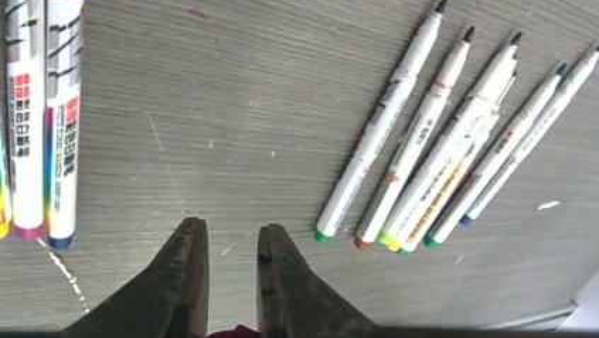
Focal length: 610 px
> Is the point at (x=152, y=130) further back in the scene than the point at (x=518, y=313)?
No
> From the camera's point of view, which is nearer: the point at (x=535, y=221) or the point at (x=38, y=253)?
point at (x=38, y=253)
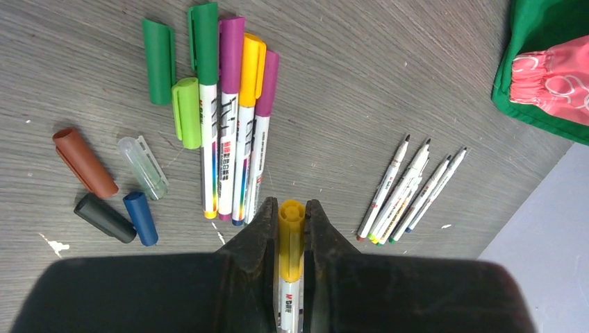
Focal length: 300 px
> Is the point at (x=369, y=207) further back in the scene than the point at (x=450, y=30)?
Yes
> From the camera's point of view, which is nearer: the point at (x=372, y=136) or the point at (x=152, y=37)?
point at (x=152, y=37)
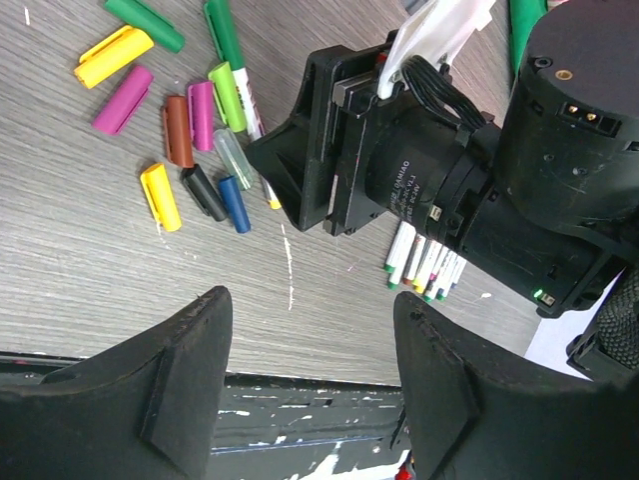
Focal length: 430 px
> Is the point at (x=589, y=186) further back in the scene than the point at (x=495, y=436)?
Yes
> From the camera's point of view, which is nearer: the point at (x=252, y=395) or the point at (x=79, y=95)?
point at (x=79, y=95)
